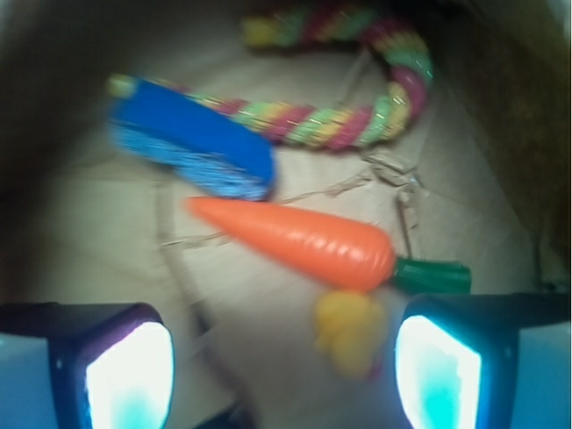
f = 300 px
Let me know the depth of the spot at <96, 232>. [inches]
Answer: 5.8
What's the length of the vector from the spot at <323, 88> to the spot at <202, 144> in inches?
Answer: 2.7
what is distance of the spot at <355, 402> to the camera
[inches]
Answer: 5.1
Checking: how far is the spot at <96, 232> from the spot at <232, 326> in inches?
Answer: 3.3
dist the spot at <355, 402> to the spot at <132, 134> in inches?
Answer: 6.0
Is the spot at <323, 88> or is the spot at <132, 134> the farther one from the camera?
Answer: spot at <323, 88>
